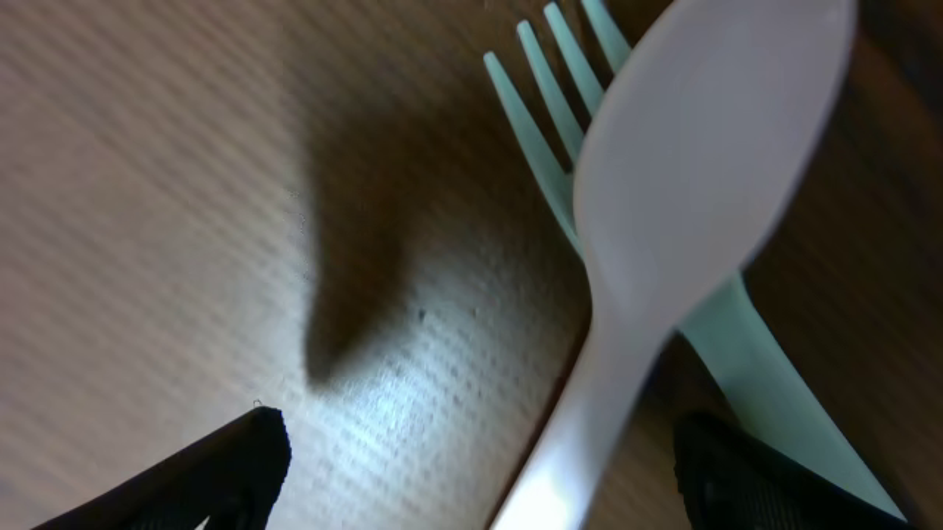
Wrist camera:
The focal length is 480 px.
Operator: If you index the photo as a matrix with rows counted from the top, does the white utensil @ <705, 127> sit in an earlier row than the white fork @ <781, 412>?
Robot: yes
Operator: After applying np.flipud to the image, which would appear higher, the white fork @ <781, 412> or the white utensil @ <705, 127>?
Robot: the white fork
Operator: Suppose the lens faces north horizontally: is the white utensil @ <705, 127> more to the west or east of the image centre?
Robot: east
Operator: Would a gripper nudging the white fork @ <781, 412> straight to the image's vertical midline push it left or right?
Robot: left
